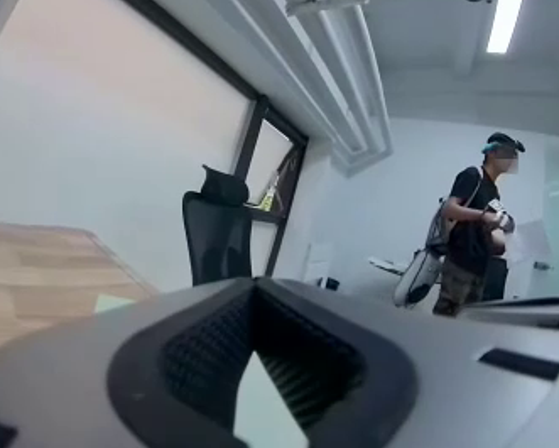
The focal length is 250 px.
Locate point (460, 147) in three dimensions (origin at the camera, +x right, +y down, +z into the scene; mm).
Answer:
(2104, -759, 2575)

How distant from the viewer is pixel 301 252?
2344 millimetres

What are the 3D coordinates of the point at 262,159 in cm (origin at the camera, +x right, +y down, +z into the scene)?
(-13.7, -53.4, 208.4)

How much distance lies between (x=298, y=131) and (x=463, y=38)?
7.075 feet

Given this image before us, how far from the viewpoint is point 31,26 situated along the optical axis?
1.529 ft

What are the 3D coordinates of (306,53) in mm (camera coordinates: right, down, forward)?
(195, -1042, 1348)

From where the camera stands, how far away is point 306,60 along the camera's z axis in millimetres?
1416

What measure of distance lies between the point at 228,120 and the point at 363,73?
0.93 meters

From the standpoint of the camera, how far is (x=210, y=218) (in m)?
1.10

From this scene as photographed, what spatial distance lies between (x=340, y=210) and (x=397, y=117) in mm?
1361

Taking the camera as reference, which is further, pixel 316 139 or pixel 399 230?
pixel 399 230

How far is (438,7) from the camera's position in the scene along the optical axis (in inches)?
69.24

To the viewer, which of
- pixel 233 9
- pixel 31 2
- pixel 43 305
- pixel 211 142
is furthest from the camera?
pixel 211 142

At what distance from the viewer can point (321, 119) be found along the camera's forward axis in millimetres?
1988

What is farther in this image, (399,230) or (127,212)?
(399,230)

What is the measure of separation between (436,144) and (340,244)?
1.61 meters

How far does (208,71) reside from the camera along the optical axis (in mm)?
1242

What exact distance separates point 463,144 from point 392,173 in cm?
90.9

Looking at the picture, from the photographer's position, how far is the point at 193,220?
3.312 ft

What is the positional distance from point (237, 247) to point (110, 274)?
75.7 cm

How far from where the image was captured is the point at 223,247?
1.17m

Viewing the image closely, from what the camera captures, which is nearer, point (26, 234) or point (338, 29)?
point (26, 234)

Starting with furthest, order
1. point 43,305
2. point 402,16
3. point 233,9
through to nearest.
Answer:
point 402,16 → point 233,9 → point 43,305
